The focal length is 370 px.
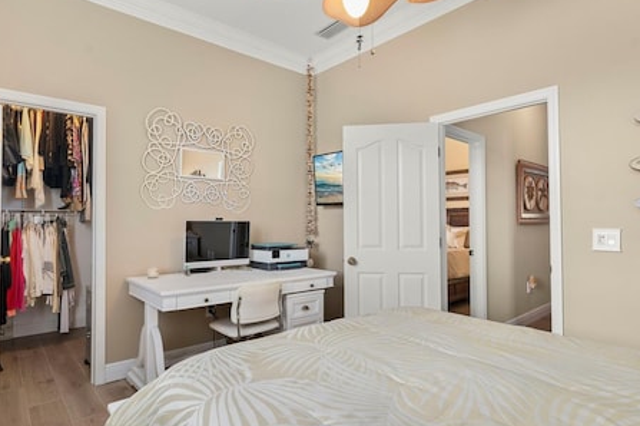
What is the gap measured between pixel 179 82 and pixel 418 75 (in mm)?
1967

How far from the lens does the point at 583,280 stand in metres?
2.23

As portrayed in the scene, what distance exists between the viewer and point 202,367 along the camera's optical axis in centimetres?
104

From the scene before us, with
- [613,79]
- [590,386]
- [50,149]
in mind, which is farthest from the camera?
[50,149]

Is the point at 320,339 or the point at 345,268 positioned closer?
the point at 320,339

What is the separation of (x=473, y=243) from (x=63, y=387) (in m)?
3.65

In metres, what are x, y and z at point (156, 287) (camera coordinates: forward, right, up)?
(2.33, -1.08, -0.49)

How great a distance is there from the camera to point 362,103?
349cm

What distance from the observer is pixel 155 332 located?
232 cm

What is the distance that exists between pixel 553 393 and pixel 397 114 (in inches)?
103

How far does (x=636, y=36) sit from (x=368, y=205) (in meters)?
1.82

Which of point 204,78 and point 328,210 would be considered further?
point 328,210

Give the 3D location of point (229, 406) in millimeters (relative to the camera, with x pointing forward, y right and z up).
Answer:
(813, -207, -438)

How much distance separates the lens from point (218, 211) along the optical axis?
10.5 feet

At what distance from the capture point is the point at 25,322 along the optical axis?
3462 millimetres

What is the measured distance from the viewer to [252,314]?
2462mm

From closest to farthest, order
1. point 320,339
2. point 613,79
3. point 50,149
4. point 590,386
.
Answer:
point 590,386 → point 320,339 → point 613,79 → point 50,149

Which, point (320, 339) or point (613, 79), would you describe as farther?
point (613, 79)

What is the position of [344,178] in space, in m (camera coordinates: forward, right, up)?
(3.13, 0.19, 0.29)

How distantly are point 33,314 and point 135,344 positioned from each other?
169cm

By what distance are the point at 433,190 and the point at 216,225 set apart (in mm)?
1760

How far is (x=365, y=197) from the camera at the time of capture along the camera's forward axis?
304 cm

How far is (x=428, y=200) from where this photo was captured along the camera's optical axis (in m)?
2.88
